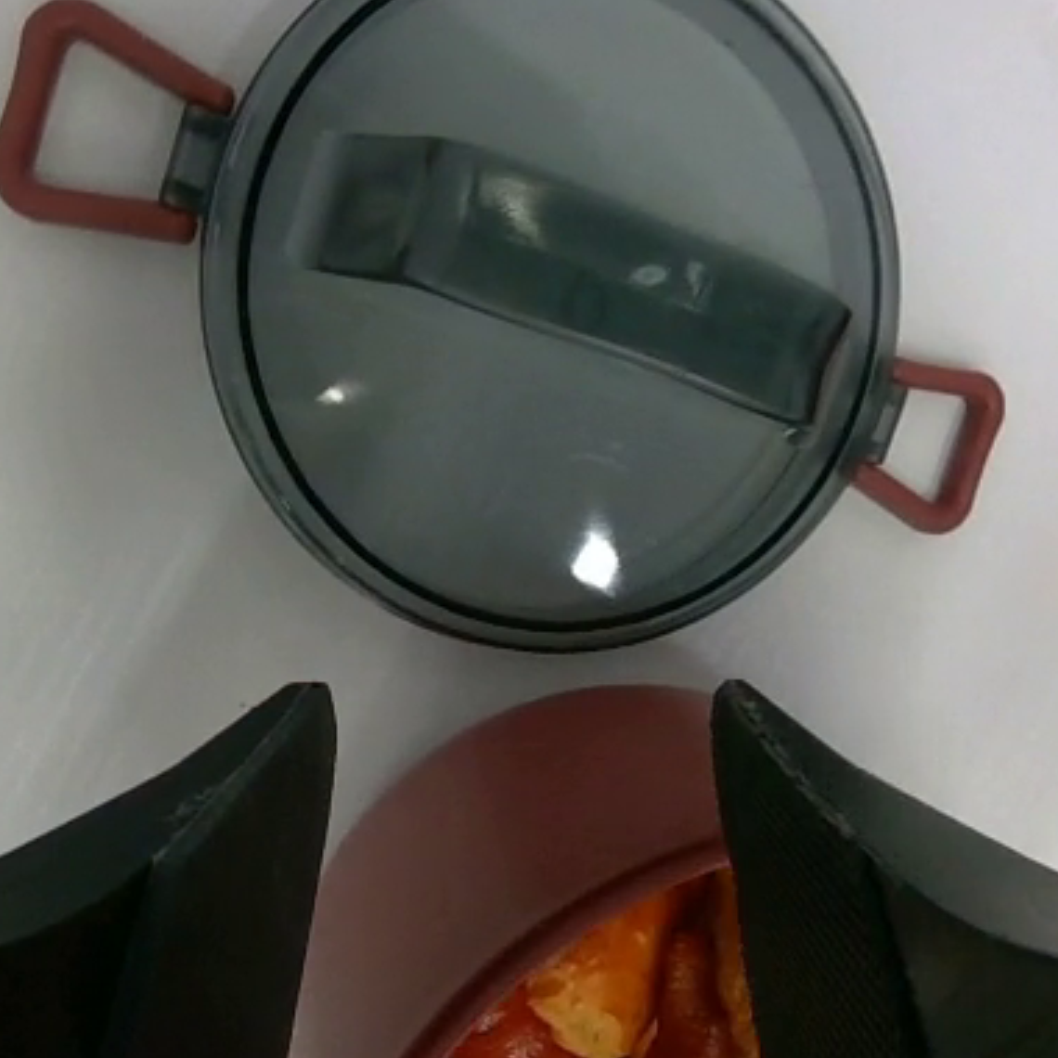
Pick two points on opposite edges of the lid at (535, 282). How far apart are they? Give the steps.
True span: about 14.0 cm
Opposite edges: (204, 282), (892, 282)
Span in pixels = 892 - 204 = 688 px
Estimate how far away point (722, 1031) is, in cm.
21.2
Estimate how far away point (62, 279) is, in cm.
20.0
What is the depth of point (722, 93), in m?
0.215
